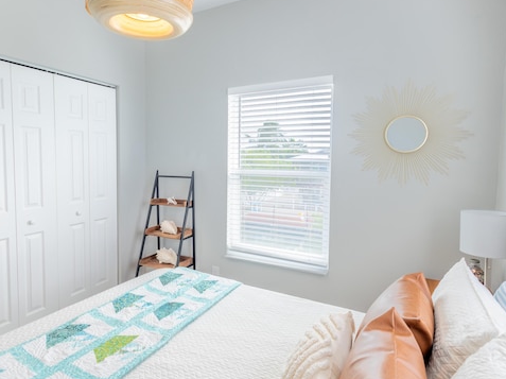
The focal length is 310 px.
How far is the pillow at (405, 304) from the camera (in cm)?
113.0
